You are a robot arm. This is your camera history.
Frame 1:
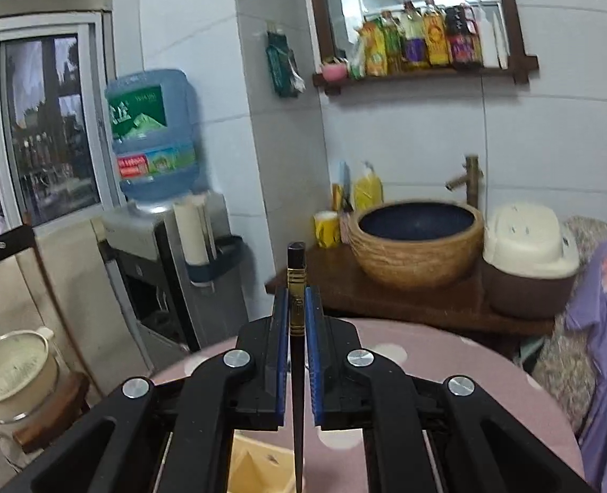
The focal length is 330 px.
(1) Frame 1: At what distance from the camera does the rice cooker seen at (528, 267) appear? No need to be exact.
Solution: 53 cm
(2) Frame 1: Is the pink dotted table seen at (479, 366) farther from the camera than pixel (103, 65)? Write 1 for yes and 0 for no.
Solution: 0
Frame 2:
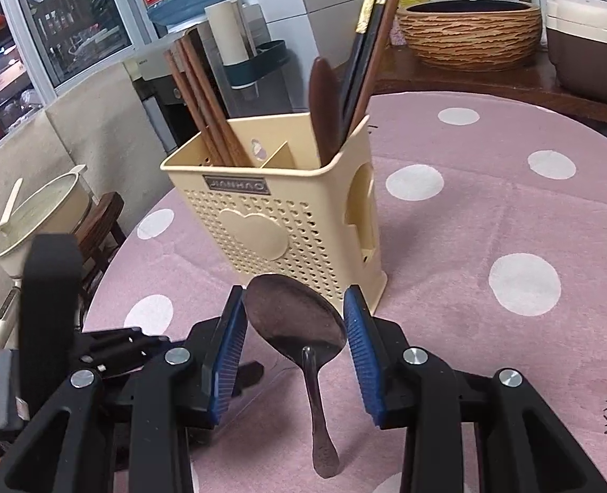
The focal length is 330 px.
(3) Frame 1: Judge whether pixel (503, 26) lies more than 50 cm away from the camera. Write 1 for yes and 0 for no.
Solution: 1
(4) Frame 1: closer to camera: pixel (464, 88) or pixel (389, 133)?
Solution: pixel (464, 88)
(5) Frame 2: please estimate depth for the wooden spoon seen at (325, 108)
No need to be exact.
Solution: 14 cm
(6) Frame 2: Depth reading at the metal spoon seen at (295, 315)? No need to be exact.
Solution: 11 cm
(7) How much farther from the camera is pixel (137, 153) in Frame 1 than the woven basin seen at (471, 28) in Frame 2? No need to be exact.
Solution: 31 cm
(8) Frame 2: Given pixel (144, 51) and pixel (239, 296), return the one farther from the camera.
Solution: pixel (144, 51)
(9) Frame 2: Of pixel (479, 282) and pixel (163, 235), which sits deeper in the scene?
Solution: pixel (163, 235)
